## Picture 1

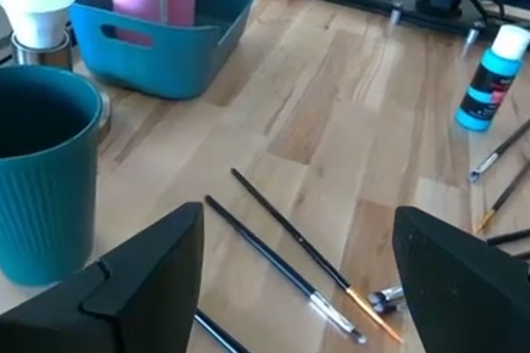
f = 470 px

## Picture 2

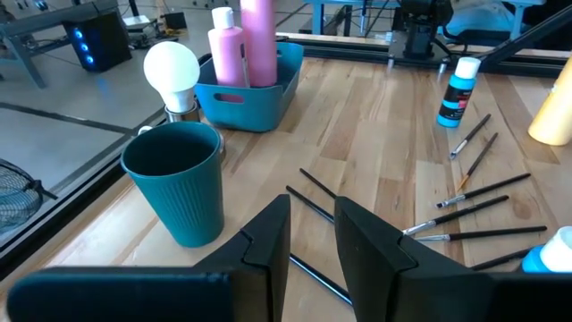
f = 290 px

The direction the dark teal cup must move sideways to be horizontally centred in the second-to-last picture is right.
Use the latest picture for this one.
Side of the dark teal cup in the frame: left.
